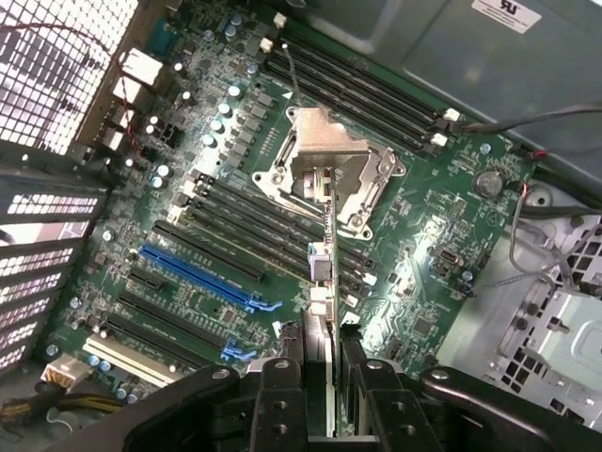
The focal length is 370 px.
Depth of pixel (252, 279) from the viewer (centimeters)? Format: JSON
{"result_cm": 28.0}
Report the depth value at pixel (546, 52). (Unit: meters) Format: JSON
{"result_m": 0.189}
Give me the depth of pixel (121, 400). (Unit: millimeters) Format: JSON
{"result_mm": 283}
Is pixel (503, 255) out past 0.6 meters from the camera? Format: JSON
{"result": false}
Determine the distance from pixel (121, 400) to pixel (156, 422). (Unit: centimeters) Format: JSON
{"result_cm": 24.5}
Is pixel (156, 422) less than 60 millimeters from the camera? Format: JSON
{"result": false}
